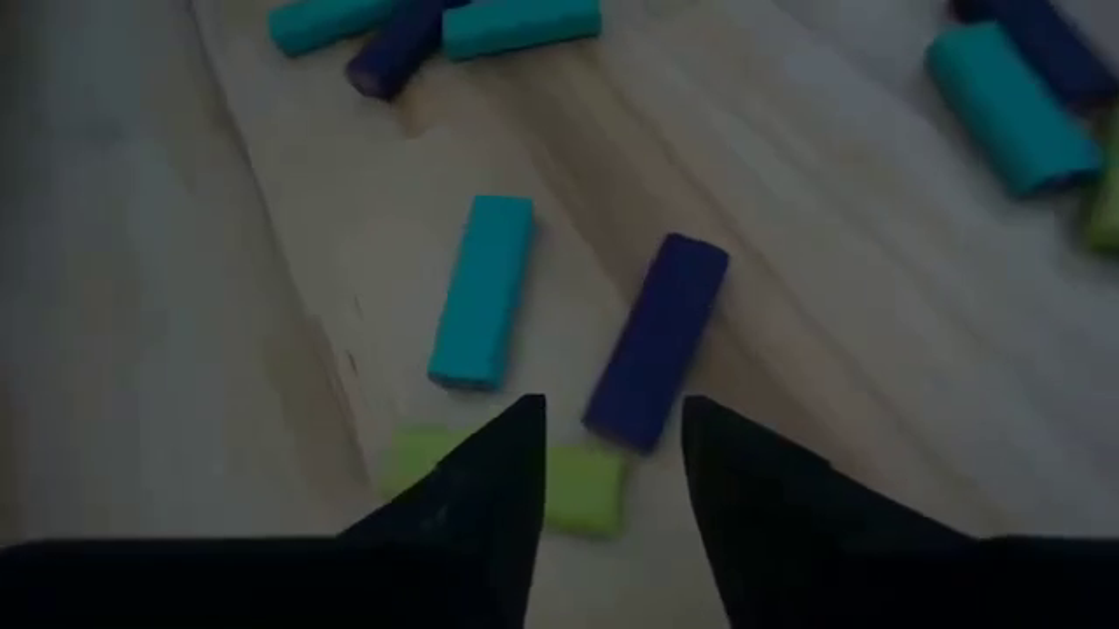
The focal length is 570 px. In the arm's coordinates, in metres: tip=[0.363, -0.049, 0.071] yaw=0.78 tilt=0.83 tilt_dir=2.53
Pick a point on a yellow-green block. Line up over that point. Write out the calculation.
Yellow-green block: at (586, 484)
Going straight down, the gripper lands at: (644, 486)
Gap right in the image ≈ -0.017 m
Gap up in the image ≈ -0.002 m
Image right, in the arm's axes = (cos(yaw), sin(yaw)) = (cos(0.78), sin(0.78)) = (0.711, 0.703)
Image up, in the arm's axes = (-sin(yaw), cos(yaw)) = (-0.703, 0.711)
Move = gap right * image right + gap up * image up = -0.017 * (0.711, 0.703) + (-0.002) * (-0.703, 0.711) = (-0.011, -0.013) m
Target = tip + move = (0.363, -0.049) + (-0.011, -0.013) = (0.352, -0.062) m
Distance to move = sqrt((-0.011)^2 + (-0.013)^2) = 0.017 m
Lined up before the move (within 0.02 m)? 0.017 < 0.02, so yes
